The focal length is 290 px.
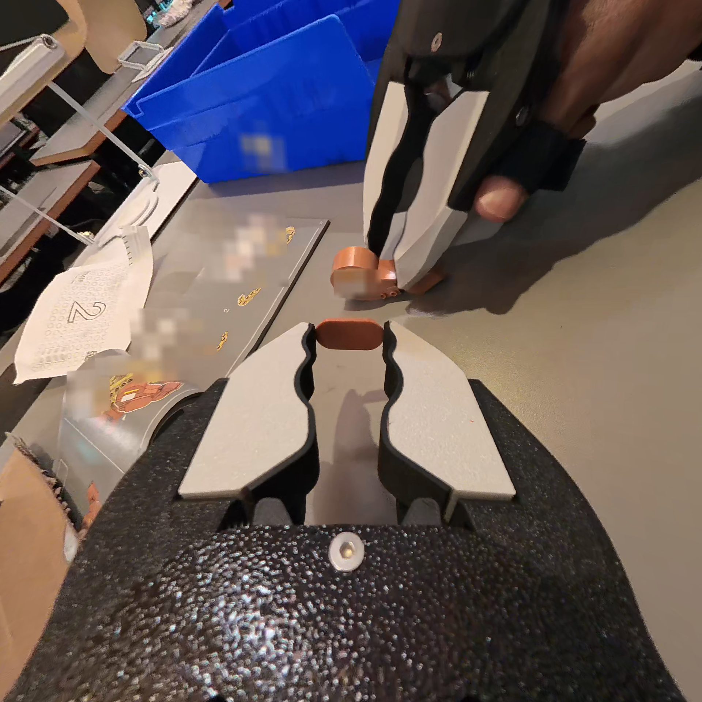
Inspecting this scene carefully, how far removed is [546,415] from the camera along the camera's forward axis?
14.0 cm

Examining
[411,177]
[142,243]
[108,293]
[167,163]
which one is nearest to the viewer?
[411,177]

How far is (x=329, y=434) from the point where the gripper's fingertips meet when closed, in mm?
72

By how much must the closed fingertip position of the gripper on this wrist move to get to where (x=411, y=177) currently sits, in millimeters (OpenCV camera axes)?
(37, -93, 34)

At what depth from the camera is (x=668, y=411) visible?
124 mm

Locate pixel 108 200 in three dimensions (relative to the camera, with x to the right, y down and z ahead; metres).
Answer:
(-1.226, -0.757, 1.486)

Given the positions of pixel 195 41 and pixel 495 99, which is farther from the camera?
pixel 195 41

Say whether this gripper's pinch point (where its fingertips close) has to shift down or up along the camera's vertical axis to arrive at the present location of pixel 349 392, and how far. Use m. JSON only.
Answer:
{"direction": "down", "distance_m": 0.037}

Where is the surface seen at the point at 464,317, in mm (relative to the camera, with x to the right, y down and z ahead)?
(68, -20, 177)

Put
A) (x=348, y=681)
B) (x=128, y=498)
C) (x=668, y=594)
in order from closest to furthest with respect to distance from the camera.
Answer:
(x=348, y=681)
(x=128, y=498)
(x=668, y=594)

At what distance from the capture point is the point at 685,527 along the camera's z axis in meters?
0.108

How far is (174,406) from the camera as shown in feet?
0.613

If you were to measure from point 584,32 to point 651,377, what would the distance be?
0.461 ft

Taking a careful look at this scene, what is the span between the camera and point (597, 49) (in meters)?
0.112

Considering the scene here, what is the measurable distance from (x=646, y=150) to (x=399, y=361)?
21.9 cm

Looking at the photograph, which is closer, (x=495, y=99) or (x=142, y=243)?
(x=495, y=99)

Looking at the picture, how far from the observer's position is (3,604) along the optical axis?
21.4cm

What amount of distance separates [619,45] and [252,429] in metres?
0.190

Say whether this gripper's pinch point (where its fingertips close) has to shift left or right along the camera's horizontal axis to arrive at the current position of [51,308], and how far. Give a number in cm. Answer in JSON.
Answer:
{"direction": "left", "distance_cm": 35.0}

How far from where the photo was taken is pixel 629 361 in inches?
5.38

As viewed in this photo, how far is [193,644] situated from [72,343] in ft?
1.308

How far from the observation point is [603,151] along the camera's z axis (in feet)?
0.623

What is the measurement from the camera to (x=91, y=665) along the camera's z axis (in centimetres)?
3.8

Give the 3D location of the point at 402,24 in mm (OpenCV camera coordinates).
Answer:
(24, -153, 138)

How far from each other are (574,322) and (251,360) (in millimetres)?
160

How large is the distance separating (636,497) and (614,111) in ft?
0.805

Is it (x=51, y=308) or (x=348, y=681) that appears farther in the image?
(x=51, y=308)
